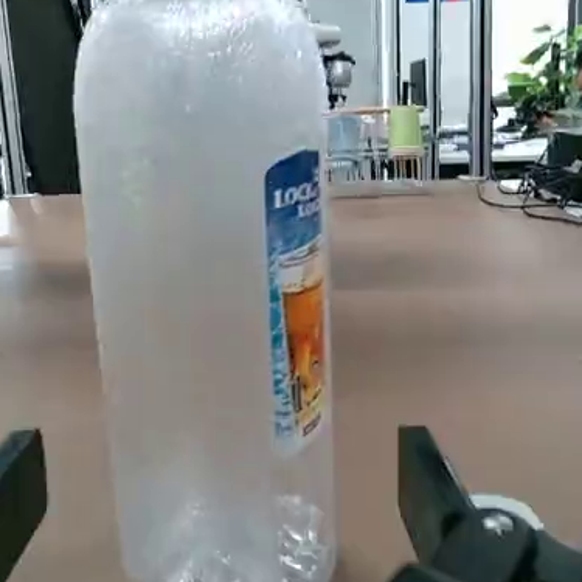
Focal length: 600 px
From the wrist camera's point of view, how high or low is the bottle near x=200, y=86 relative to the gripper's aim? A correction of 92 millimetres up.
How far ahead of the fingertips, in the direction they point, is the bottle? Approx. 35 millimetres.
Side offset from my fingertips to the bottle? Probably 9 millimetres to the left.
